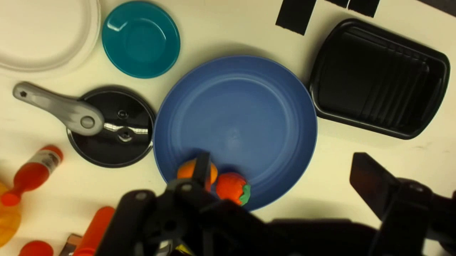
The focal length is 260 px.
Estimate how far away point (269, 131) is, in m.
0.430
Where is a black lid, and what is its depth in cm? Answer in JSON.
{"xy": [110, 142], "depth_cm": 37.6}
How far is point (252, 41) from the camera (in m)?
0.392
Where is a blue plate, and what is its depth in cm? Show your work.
Pixel: (235, 117)
Edge pixels: (162, 102), (313, 153)
Apparent size = √((313 - 162)² + (153 - 102)²) = 159 px
Actual size ≈ 24.9 cm
Depth = focal length × actual size / apparent size = 260 × 24.9 / 159 = 40.7 cm
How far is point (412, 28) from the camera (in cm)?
44.1
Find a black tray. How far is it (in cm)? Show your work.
Pixel: (377, 78)
Edge pixels: (363, 128), (394, 33)
Apparent size = √((394 - 363)² + (128 - 33)²) = 100 px
Actual size ≈ 15.6 cm
Depth = focal length × actual size / apparent size = 260 × 15.6 / 100 = 40.6 cm
